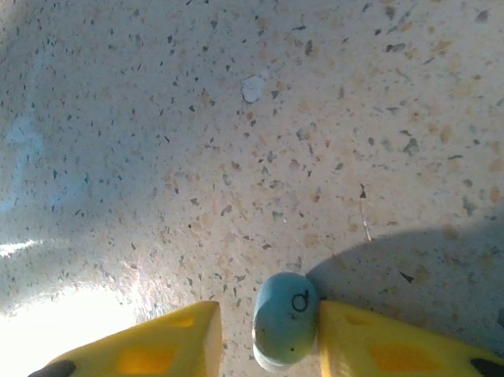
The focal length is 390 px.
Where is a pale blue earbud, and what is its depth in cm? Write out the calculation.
Location: (287, 319)
Edges: (282, 369), (288, 272)
Size in pixels = sqrt((288 - 282)**2 + (369 - 272)**2) = 97 px
Actual size ~ 2.3 cm
Distance = focal length * actual size / size in pixels = 390 * 2.3 / 97 = 9.2 cm
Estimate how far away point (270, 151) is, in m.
0.11
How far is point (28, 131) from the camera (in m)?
0.19
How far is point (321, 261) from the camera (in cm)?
9.9
